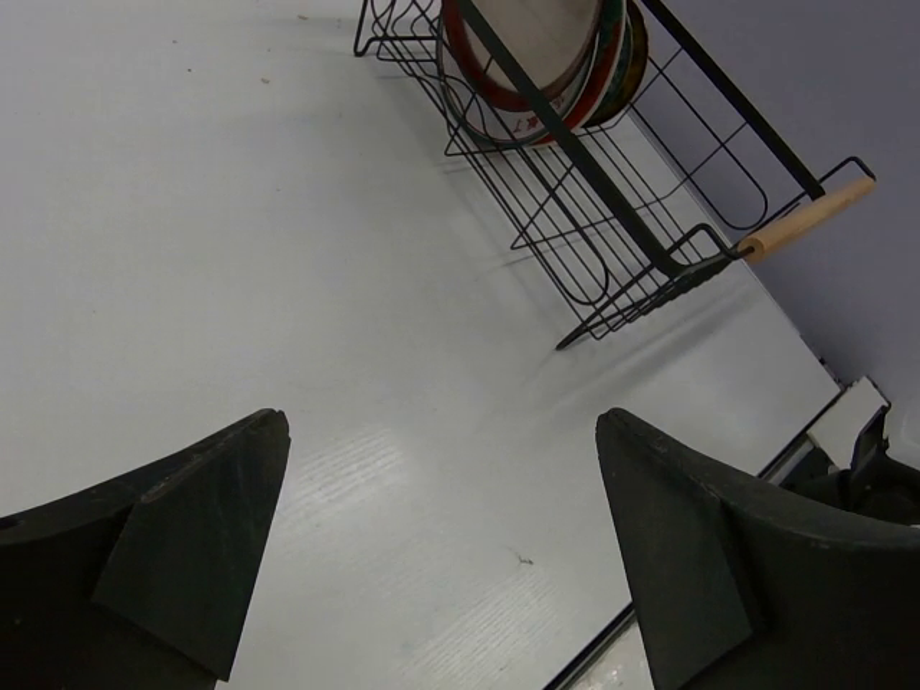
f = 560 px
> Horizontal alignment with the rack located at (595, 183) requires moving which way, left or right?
Right.
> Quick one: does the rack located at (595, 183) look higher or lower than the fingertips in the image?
Higher.
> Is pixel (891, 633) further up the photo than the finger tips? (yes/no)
No.
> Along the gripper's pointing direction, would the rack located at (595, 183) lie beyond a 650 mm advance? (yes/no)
No.
